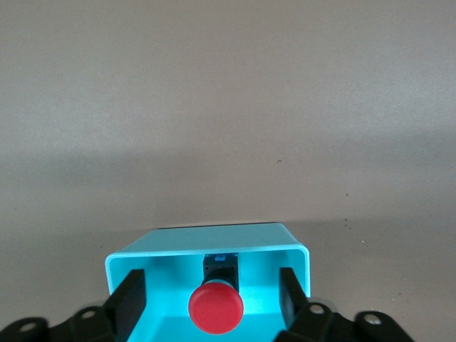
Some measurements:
Operator question: how far should I jog the arm left/right and up/down to center on the blue bin at pixel column 207, row 240?

0.7 cm left, 0.6 cm up.

Tell me how far the end effector's fingertips are from the red button at pixel column 216, row 308.

3.8 cm.

Robot self-check: advance 9 cm in gripper direction; still short of the blue bin at pixel column 207, row 240? Return a boolean.

False

